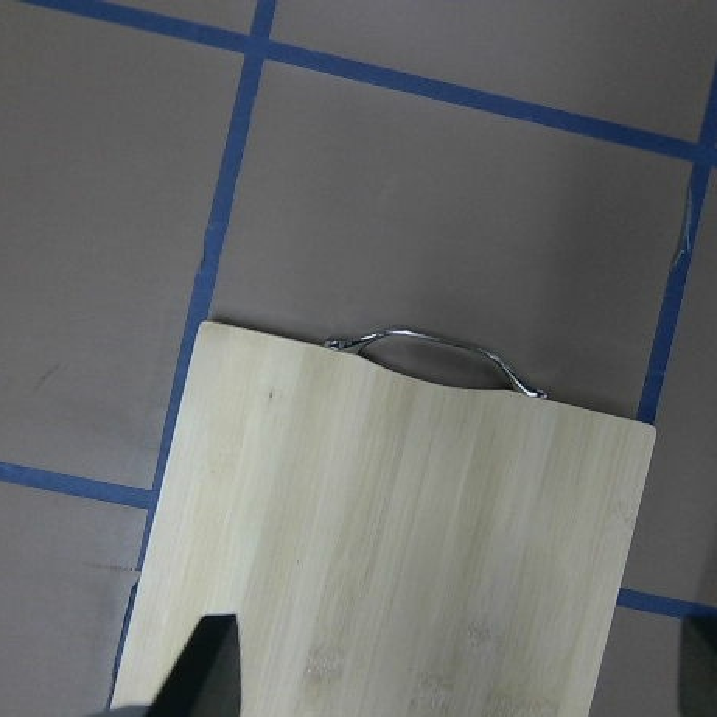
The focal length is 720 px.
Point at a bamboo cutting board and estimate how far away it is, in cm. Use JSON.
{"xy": [412, 543], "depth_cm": 37.1}
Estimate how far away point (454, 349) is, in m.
0.381
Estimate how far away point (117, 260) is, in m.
0.374
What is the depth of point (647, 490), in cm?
38.7
